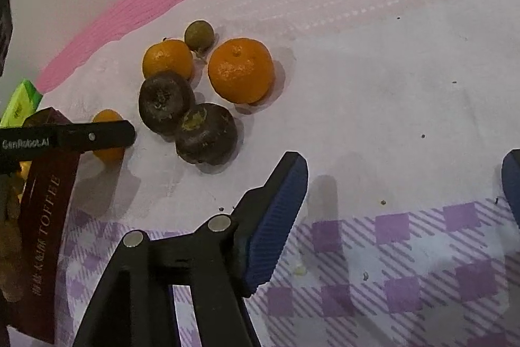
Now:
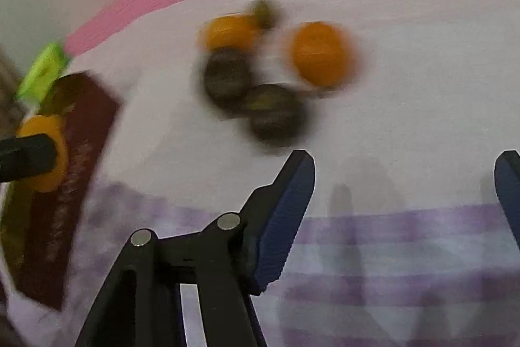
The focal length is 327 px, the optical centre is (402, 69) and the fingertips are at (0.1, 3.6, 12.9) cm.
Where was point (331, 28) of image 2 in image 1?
[255, 43]
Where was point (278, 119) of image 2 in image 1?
[205, 138]
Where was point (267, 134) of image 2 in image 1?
[194, 154]
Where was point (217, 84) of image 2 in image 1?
[156, 109]
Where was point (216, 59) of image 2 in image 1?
[152, 84]
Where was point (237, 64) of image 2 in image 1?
[171, 88]
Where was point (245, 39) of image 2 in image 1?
[180, 62]
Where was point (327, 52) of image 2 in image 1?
[248, 68]
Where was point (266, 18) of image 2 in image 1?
[202, 39]
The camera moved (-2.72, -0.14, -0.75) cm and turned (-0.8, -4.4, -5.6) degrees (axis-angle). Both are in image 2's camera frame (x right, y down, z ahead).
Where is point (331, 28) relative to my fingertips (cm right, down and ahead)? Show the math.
Same point in image 1: (255, 43)
Lens distortion: too large to triangulate
Estimated depth ≈ 17.7 cm
Right of the camera = (x − centre x) × depth / focal length = (331 − 402) × 17.7 / 327 = -3.8 cm
Down from the camera = (y − centre y) × depth / focal length = (28 − 69) × 17.7 / 327 = -2.2 cm
From the fingertips = (right, down, depth) − fingertips = (-3.8, -2.2, 17.7) − (0.1, 3.6, 12.9) = (-3.9, -5.8, 4.8) cm
Would closing now pinch that exact spot? no
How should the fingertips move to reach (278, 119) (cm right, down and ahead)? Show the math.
Same point in image 1: (205, 138)
Lens distortion: too large to triangulate
Estimated depth ≈ 14.9 cm
Right of the camera ≈ -6.0 cm
Down from the camera ≈ 2.4 cm
From the fingertips = (right, down, depth) − fingertips = (-6.0, 2.4, 14.9) − (0.1, 3.6, 12.9) = (-6.1, -1.2, 2.0) cm
Would closing now pinch that exact spot? no
